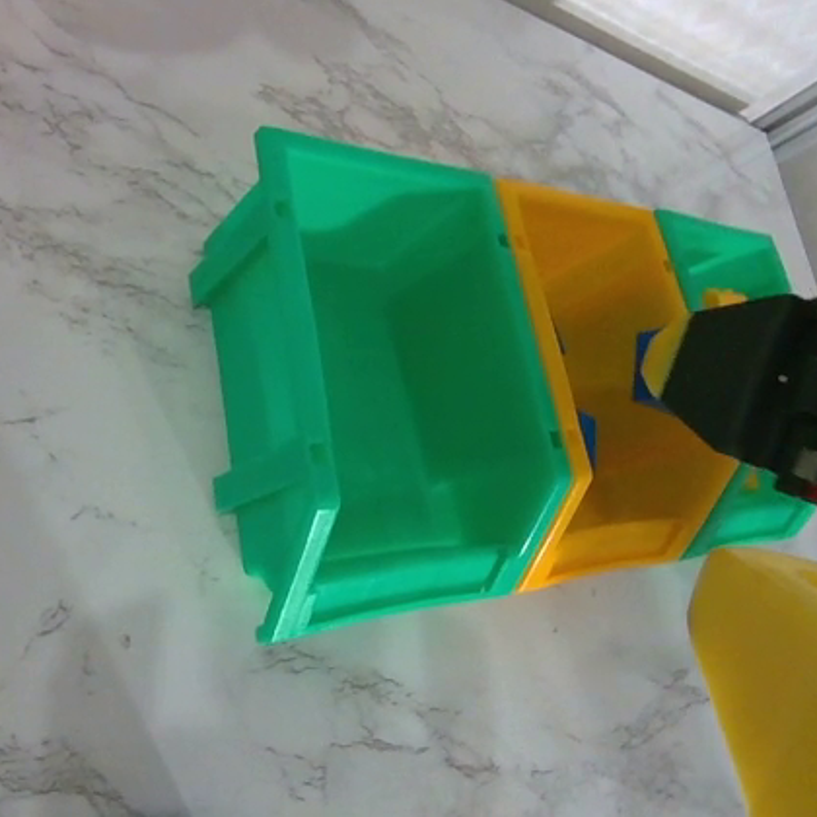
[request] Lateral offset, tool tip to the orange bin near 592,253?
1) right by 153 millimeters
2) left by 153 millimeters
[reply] 1
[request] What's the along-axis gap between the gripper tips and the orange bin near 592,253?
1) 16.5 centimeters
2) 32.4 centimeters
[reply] 2
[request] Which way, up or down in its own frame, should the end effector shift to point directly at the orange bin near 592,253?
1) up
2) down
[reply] 2
